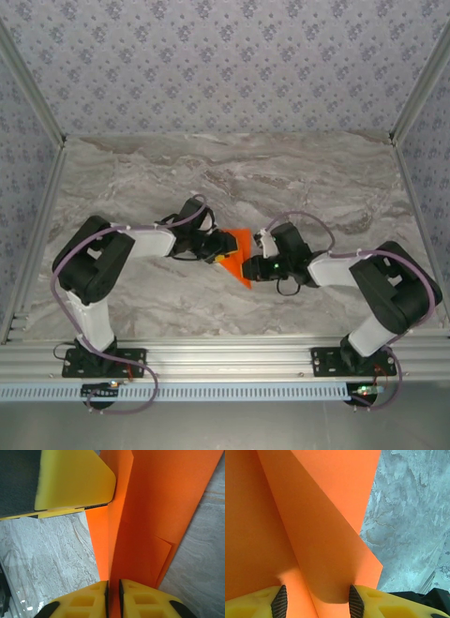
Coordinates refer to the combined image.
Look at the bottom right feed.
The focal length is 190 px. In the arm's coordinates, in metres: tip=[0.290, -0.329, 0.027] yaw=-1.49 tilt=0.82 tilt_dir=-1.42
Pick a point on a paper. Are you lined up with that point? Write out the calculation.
Paper: at (304, 506)
Where the gripper would land, going straight down: (308, 589)
Error right in the image ≈ -0.003 m
Error up in the image ≈ 0.046 m
Image right, in the arm's axes = (cos(yaw), sin(yaw)) = (cos(-1.49), sin(-1.49)) = (0.081, -0.997)
Image up, in the arm's axes = (-sin(yaw), cos(yaw)) = (0.997, 0.081)
Move = error right × image right + error up × image up = -0.003 × (0.081, -0.997) + 0.046 × (0.997, 0.081) = (0.046, 0.007) m
Target = tip + move = (0.290, -0.329) + (0.046, 0.007) = (0.336, -0.322) m
Distance to move = √(0.046² + 0.007²) = 0.047 m
Lined up (within 0.02 m)? 0.047 ≥ 0.02, so no
